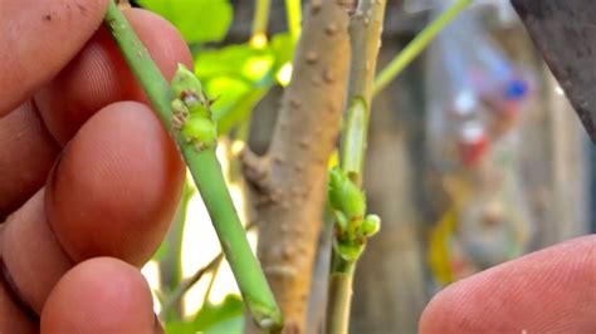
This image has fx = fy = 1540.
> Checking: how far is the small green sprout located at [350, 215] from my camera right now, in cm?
31.3 centimetres
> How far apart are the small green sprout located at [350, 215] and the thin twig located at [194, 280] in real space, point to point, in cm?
8.1 centimetres
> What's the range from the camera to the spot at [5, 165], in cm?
35.6 centimetres
